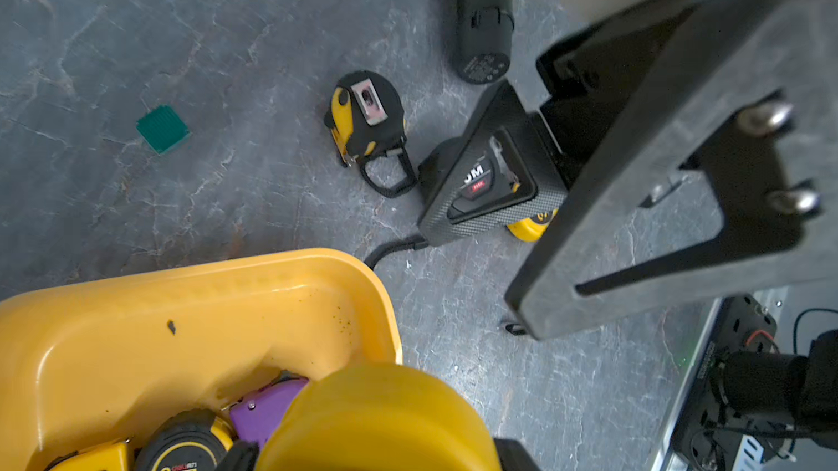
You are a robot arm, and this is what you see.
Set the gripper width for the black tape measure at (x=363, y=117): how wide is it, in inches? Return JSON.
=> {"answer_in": 2.3}
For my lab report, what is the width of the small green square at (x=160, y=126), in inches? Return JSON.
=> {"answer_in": 1.2}
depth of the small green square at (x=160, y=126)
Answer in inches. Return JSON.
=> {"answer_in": 11.3}
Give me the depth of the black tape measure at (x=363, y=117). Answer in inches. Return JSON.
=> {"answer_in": 11.8}
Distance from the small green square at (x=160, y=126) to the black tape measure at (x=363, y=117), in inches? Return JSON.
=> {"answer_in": 6.2}
